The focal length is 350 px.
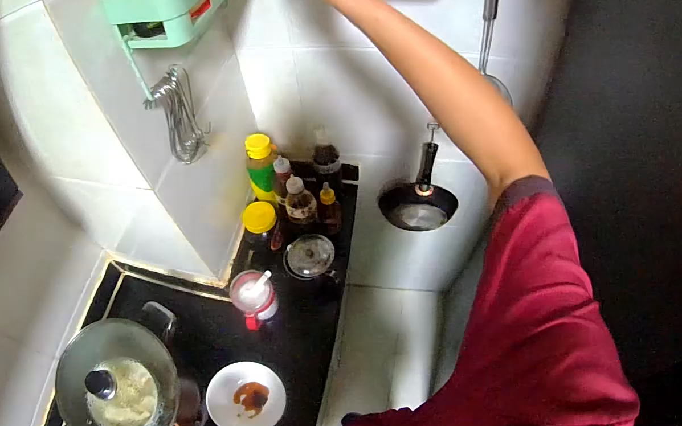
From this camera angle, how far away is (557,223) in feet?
0.816

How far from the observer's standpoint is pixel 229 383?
622 mm

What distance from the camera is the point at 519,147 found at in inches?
11.42

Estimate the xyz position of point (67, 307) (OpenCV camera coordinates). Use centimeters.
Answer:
(-58.9, 24.7, 59.3)

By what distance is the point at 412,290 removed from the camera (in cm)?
157.4

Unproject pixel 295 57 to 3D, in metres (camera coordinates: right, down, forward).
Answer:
(-0.084, -0.312, 0.651)

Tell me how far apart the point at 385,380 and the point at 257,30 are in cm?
133.1

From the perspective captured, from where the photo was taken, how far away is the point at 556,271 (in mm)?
218

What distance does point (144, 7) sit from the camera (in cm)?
25.2

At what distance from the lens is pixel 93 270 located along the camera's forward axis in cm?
67.3

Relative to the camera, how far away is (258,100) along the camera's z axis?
0.739 metres

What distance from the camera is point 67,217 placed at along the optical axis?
0.598m

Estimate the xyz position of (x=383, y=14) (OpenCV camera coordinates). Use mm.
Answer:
(47, -183, 291)

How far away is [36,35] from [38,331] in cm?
62.1
